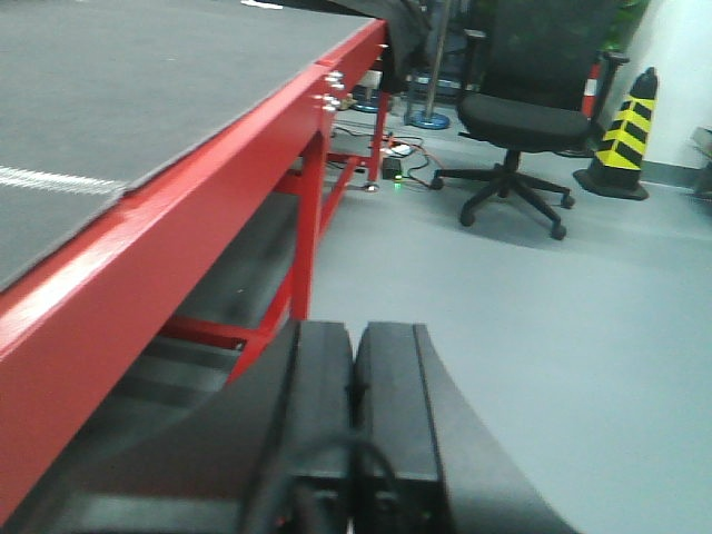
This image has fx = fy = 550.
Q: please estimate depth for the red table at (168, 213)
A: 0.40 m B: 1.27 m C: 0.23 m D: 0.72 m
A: A
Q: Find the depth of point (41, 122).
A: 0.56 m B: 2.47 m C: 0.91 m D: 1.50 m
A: A
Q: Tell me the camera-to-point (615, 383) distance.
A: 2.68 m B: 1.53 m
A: B
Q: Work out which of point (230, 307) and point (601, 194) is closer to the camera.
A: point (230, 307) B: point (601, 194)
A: A
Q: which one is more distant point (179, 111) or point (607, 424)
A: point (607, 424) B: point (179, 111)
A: A
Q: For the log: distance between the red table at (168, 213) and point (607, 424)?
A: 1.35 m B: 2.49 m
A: A
